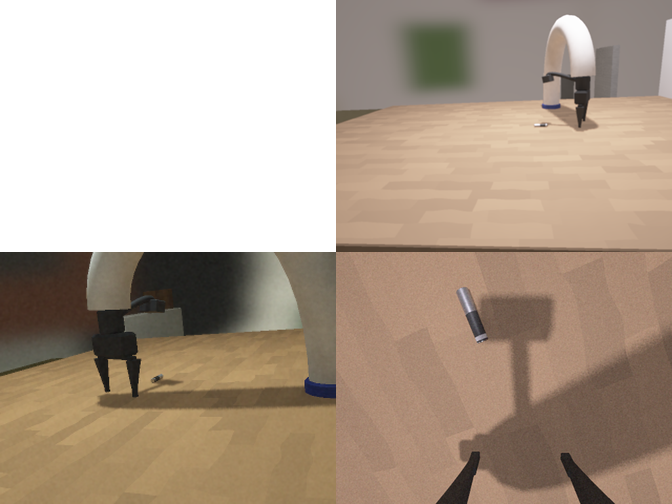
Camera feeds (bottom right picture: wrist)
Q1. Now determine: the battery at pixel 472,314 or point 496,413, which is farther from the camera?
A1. point 496,413

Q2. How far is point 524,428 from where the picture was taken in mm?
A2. 163

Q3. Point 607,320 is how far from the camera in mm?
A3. 138

